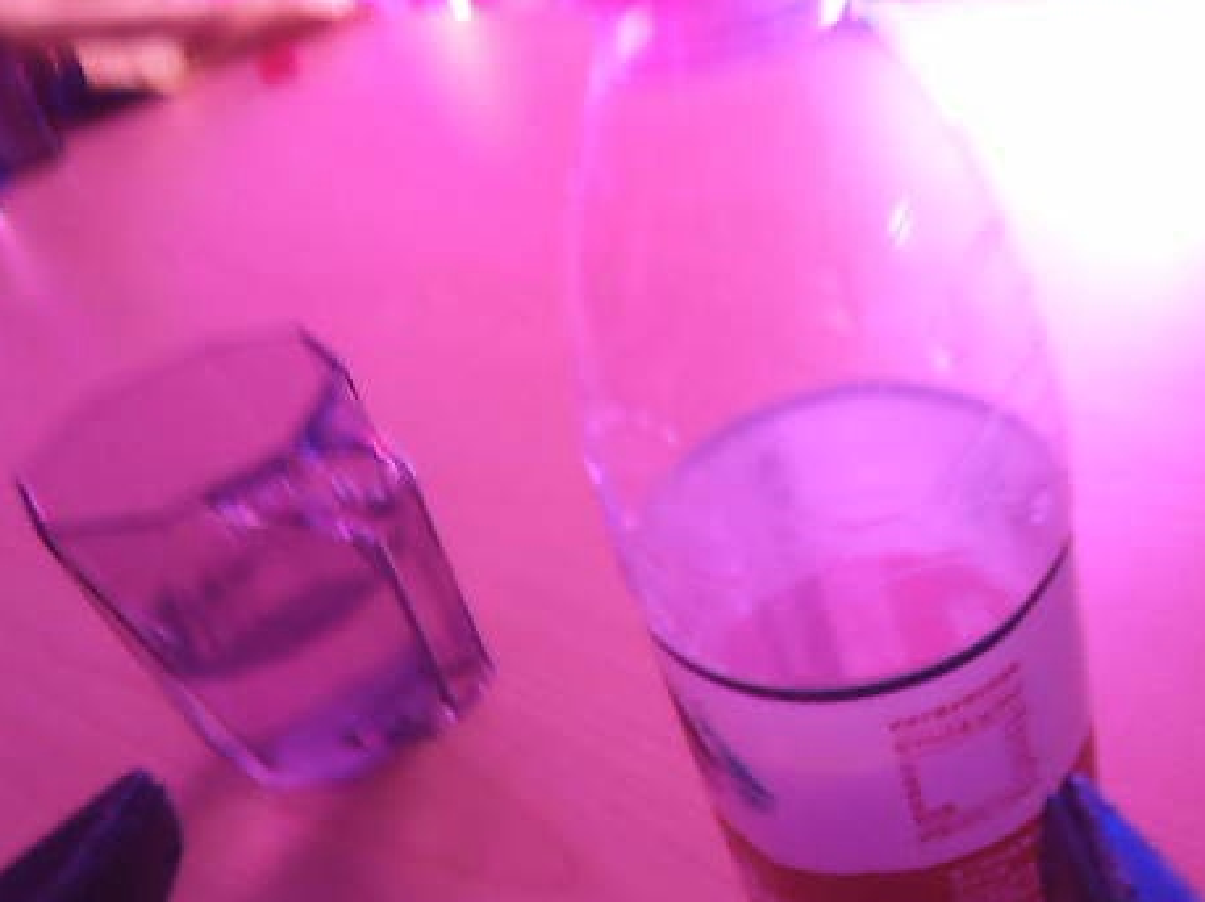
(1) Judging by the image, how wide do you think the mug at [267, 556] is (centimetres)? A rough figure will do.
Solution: 8 cm
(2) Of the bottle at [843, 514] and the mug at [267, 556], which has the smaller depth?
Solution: The bottle
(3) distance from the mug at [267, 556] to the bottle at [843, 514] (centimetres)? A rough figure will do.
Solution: 18 cm
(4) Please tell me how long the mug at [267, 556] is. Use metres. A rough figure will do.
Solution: 0.12 m
